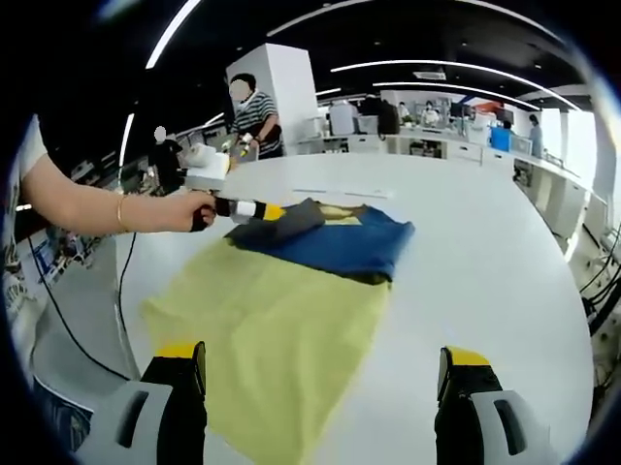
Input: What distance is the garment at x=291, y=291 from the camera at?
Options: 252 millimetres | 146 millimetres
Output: 252 millimetres
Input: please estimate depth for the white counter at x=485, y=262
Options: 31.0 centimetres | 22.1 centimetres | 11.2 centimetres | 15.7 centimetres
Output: 22.1 centimetres
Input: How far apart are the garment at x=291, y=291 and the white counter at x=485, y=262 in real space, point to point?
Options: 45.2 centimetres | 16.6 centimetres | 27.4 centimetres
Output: 27.4 centimetres
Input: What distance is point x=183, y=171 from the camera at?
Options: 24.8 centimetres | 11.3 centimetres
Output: 24.8 centimetres
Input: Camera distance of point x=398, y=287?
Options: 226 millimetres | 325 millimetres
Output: 226 millimetres
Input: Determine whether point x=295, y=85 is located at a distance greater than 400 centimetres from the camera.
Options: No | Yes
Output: No
